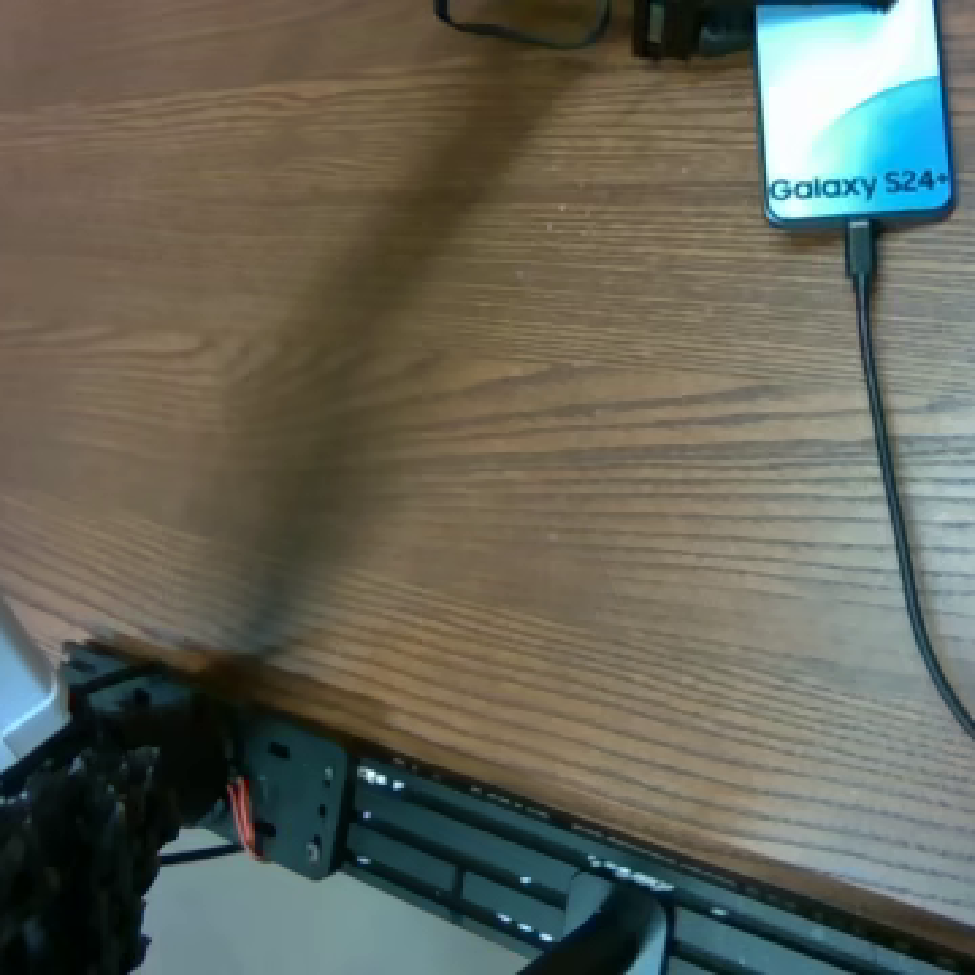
Query: How much reach is still needed along the approach axis to get level with the phone at pixel [851, 66]?
Result: 329 millimetres along the approach axis.
Query: Left or right of the claw is the phone at pixel [851, 66]?
Result: My answer: right.
Query: Teleop question: on the wrist feed, do I drive up or down to aim at the phone at pixel [851, 66]?
Result: Should be up.
